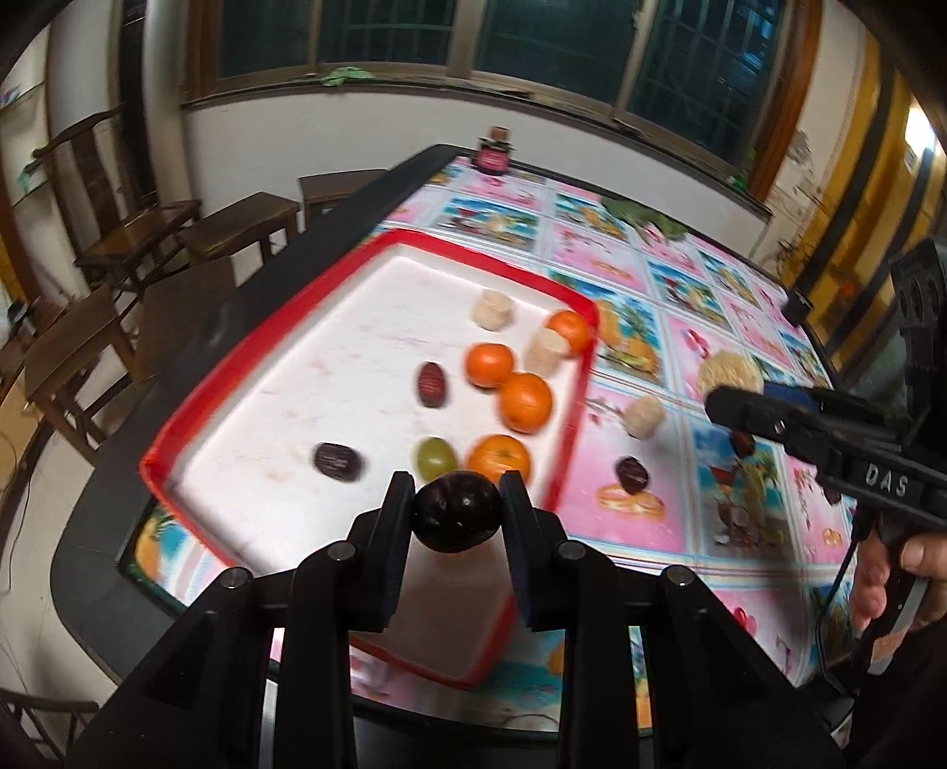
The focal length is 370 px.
[request] Would the round orange tangerines at pixel (525, 403) need a longer hook than the dark purple round plum to pull it in to the camera?
[reply] yes
[request] Applying a synthetic depth-of-field filter focused right near the lens, which would lose more detail, the dark purple round plum or the round orange tangerines at pixel (525, 403)?
[reply] the round orange tangerines
